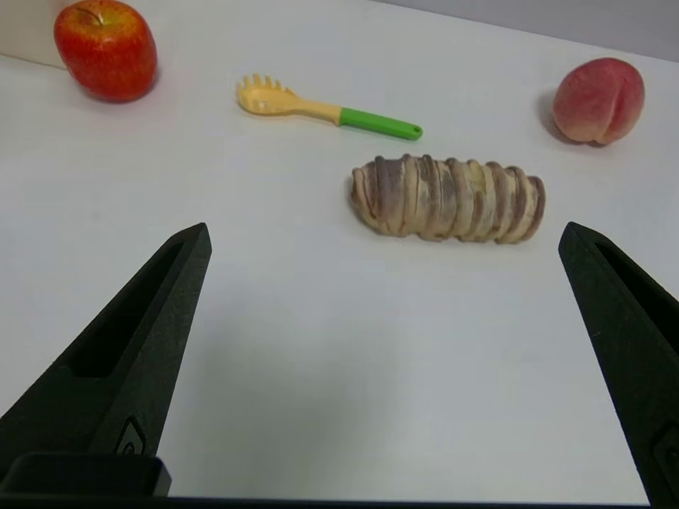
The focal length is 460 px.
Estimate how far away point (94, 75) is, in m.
0.383
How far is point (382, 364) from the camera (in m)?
0.309
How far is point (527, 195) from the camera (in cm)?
34.3
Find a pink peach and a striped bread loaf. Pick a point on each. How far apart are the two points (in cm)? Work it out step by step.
Pink peach: at (598, 100), depth: about 38.3 cm
Striped bread loaf: at (448, 199), depth: about 33.8 cm
Offset in the image plane: about 16.3 cm
Depth offset = 38.3 - 33.8 = 4.5 cm
Distance = sqrt(offset in the image plane^2 + depth offset^2) = sqrt(16.3^2 + 4.5^2) = 16.9 cm
